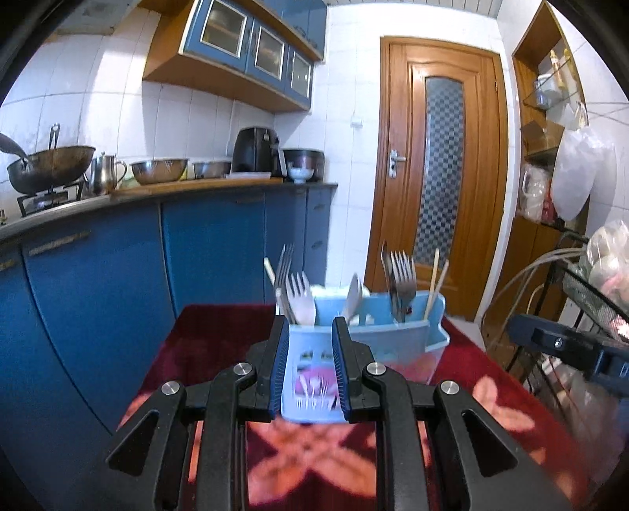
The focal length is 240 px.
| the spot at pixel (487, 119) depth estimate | 39.6 inches |
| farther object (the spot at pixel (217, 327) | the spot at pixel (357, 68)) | The spot at pixel (357, 68) |
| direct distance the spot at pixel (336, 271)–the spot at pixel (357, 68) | 58.1 inches |
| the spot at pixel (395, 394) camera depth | 2.6 inches |
